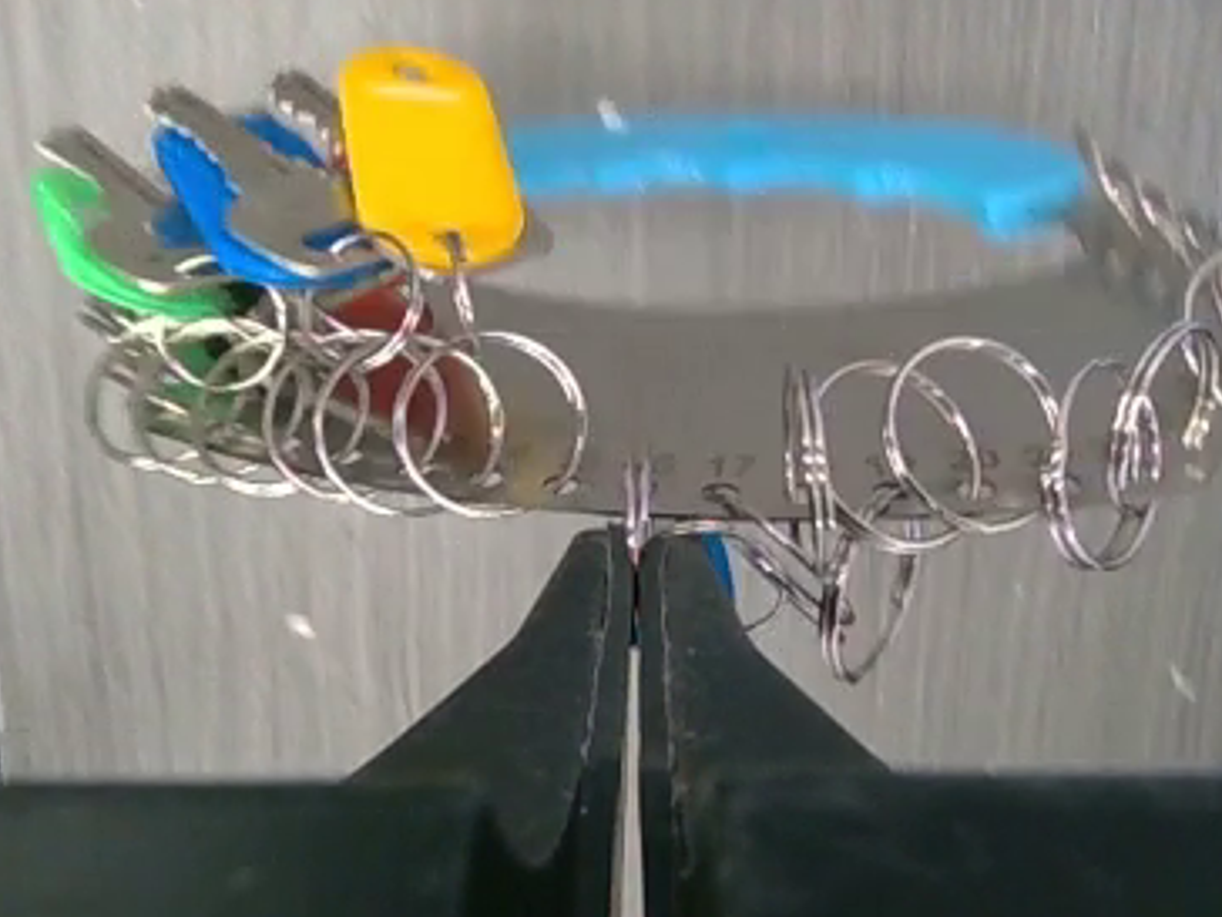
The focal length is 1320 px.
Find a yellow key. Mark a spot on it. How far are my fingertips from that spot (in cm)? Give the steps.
Where the fingertips would meet: at (637, 556), depth ≈ 14.9 cm
Yellow key: at (431, 179), depth ≈ 17.7 cm
Forward = object depth - fingertip depth = 17.7 - 14.9 = 2.8 cm
Right of the fingertips ≈ -2.8 cm
Down from the fingertips ≈ -4.7 cm
Distance = √(forward² + right² + down²) = √(2.8² + (-2.8)² + (-4.7)²) = 6.1 cm
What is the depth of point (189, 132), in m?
0.184
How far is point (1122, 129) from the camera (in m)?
0.397
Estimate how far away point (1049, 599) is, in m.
0.441
